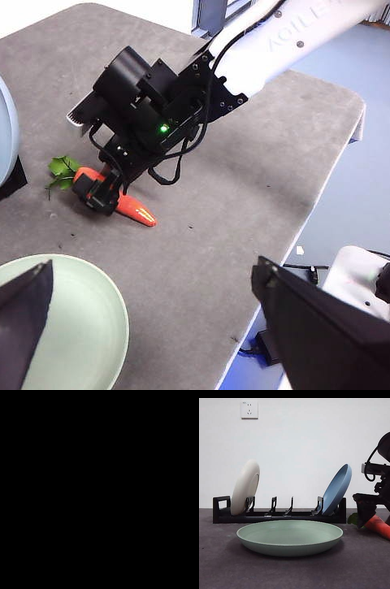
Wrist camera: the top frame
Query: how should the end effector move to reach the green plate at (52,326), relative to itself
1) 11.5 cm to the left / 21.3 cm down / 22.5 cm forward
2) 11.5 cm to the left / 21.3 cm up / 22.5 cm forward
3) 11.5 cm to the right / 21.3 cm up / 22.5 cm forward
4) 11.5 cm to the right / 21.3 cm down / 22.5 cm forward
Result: 1) 11.5 cm to the left / 21.3 cm down / 22.5 cm forward
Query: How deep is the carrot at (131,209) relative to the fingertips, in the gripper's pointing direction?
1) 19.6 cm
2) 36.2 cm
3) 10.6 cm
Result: 2) 36.2 cm
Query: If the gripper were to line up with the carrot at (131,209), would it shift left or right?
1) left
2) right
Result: 1) left
